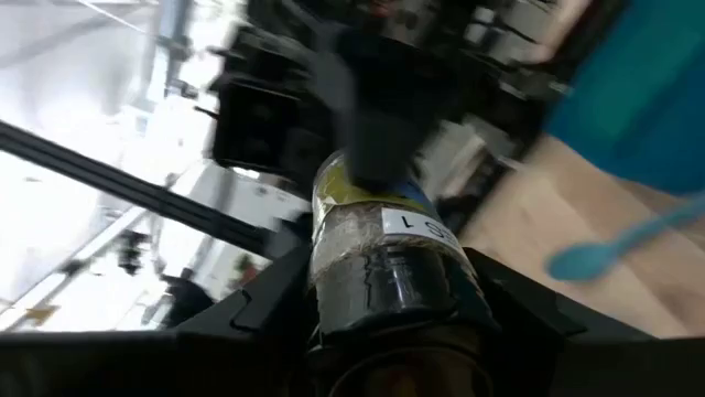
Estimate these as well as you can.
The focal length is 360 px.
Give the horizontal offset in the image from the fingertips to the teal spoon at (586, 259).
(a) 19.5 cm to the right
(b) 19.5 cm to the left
a
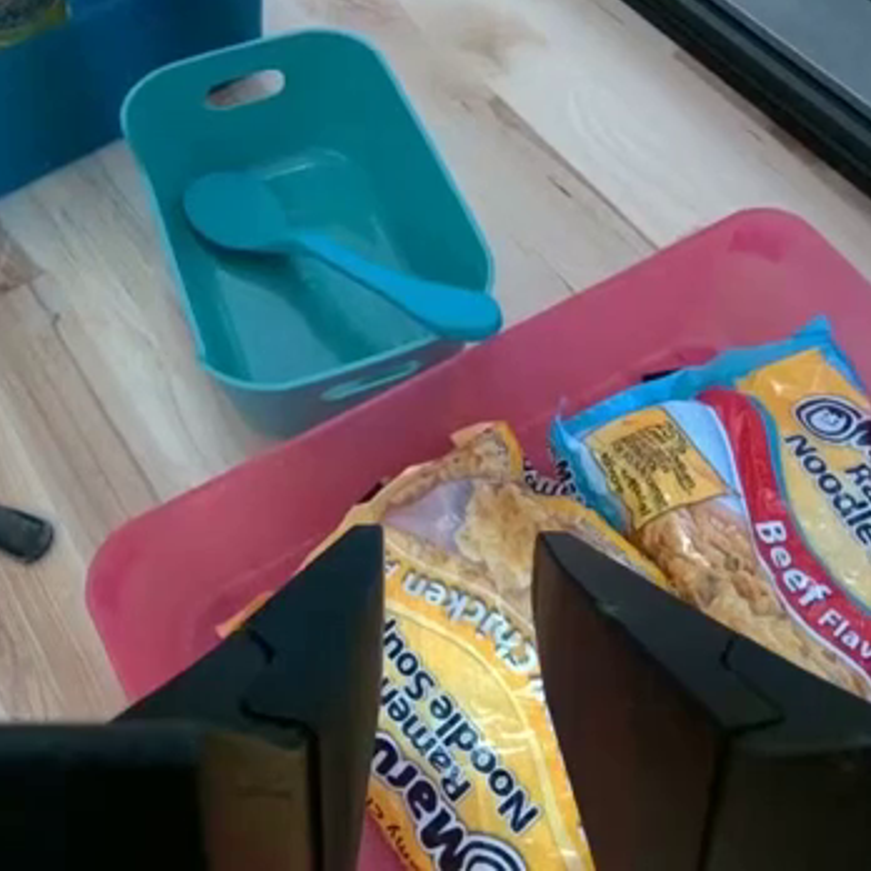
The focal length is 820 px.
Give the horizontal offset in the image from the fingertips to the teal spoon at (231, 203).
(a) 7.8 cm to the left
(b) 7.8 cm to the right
a
